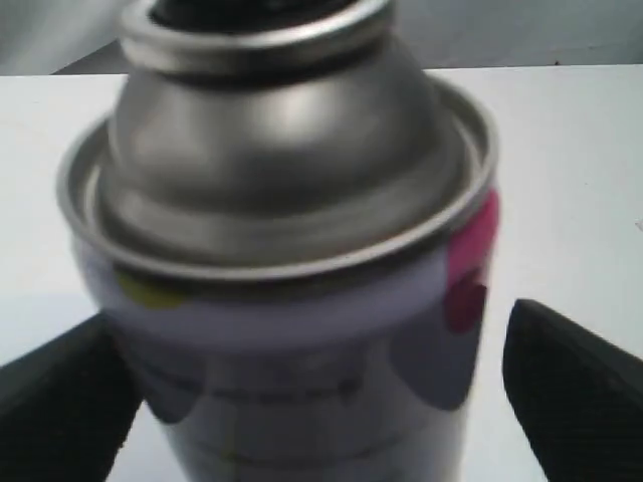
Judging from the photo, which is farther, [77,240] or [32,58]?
[32,58]

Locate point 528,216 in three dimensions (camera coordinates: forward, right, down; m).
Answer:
(0.251, 0.105, -0.002)

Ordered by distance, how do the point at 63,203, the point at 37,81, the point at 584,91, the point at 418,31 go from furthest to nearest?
the point at 418,31 > the point at 37,81 > the point at 584,91 > the point at 63,203

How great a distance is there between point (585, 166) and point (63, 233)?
289 millimetres

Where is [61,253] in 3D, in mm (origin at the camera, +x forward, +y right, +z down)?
(255, -132, 17)

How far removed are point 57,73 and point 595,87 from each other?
0.729m

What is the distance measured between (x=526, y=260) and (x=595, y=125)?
0.143m

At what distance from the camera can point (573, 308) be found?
0.667 ft

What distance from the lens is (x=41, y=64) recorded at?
0.749 m

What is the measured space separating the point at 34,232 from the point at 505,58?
641 millimetres

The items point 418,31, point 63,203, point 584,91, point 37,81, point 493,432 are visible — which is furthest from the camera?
point 418,31

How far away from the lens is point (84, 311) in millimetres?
221

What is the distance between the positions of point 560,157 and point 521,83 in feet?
0.334

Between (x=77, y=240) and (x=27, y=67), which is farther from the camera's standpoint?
(x=27, y=67)

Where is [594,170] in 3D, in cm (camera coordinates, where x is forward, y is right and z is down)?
(27.7, 15.2, -2.8)

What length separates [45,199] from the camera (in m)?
0.296

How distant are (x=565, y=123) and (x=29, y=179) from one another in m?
0.342

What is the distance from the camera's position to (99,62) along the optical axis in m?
0.741

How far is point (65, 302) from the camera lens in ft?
0.744

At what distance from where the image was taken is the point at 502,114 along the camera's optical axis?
33.5cm

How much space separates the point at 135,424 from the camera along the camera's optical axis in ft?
0.577

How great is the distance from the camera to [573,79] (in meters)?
0.367

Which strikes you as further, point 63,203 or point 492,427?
point 63,203
